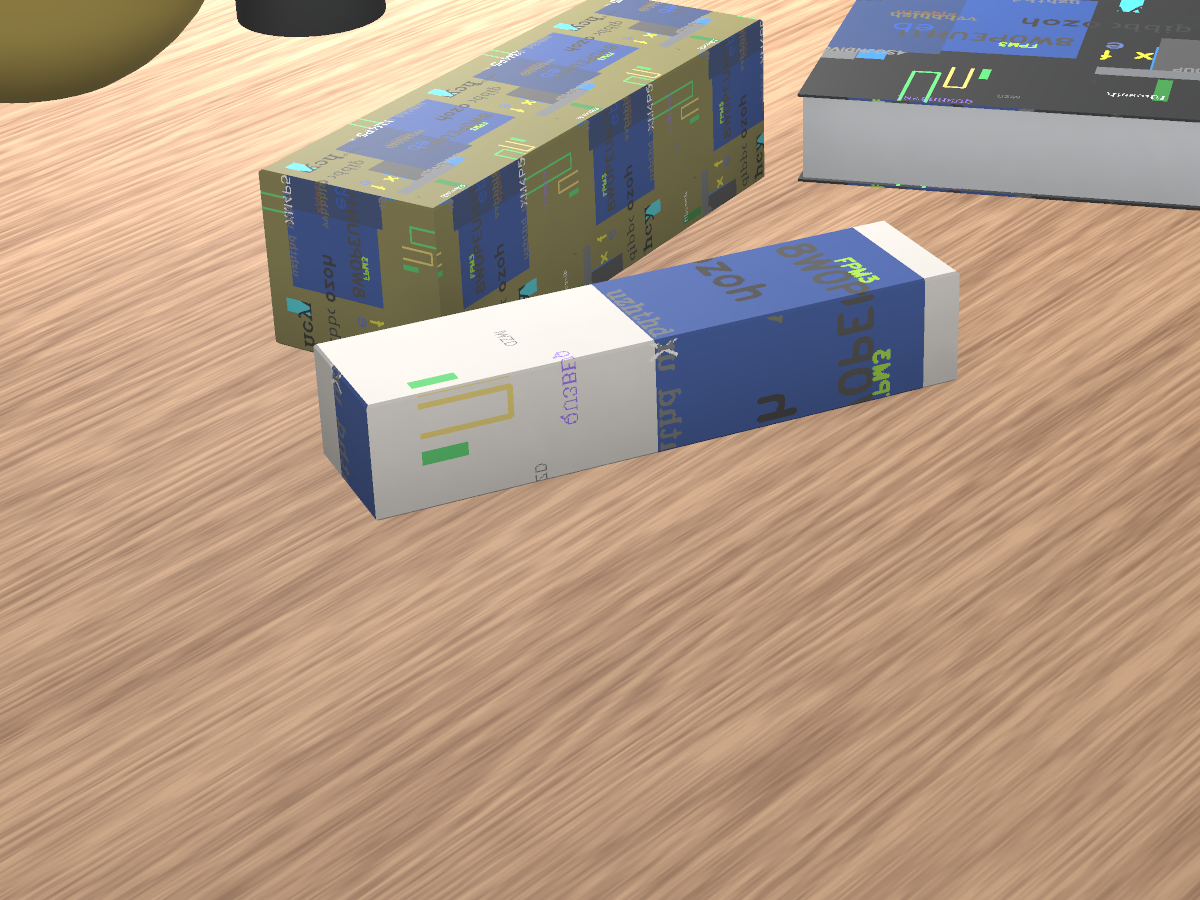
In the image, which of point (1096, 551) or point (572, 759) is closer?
point (572, 759)

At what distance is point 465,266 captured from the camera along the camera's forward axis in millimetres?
851

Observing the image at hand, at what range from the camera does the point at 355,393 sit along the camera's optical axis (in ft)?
2.541

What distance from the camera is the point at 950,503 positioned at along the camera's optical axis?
781mm

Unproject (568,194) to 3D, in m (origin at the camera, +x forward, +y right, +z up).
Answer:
(0.892, -0.010, 0.084)

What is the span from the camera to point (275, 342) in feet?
2.933

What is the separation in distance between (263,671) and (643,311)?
17.5cm

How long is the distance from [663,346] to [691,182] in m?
0.173

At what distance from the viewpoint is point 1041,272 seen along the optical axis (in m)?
0.920

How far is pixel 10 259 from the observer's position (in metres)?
0.963

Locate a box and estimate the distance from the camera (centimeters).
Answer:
(517,171), 86.4 centimeters

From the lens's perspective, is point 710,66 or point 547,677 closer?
point 547,677

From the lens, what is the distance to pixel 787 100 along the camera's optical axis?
3.526 ft

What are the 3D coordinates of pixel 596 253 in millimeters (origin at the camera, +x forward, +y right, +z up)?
(916, -1, 66)

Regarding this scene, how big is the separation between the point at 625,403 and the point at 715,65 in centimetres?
19.8

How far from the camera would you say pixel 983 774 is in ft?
2.167

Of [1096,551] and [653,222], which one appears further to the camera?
[653,222]

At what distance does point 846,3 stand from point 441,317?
42.1 cm
